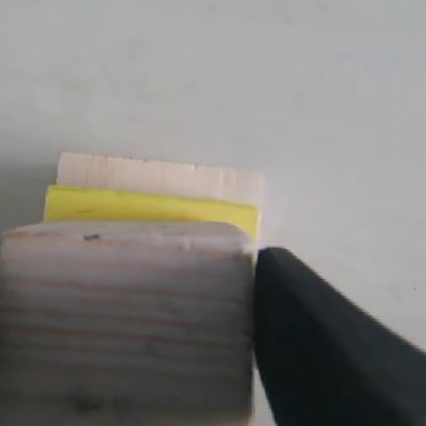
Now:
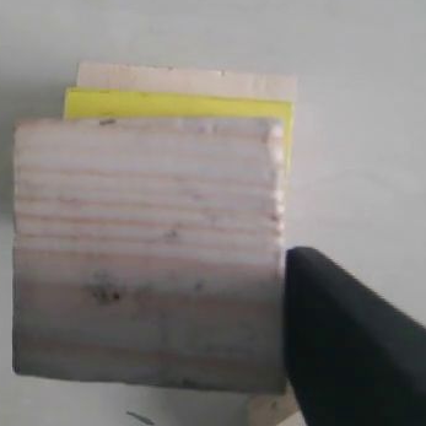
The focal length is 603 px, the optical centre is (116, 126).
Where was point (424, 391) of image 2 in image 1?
on the gripper
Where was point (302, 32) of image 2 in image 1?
[270, 124]
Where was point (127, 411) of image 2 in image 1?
out of view
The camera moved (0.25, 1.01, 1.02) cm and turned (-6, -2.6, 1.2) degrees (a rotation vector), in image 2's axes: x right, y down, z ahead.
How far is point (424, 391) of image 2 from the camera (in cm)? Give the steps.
In image 1: it moves with the camera, so can't triangulate
Estimated depth ≈ 7.0 cm
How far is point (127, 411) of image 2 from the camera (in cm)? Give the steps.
In image 1: out of view, so can't triangulate
Estimated depth ≈ 29.9 cm
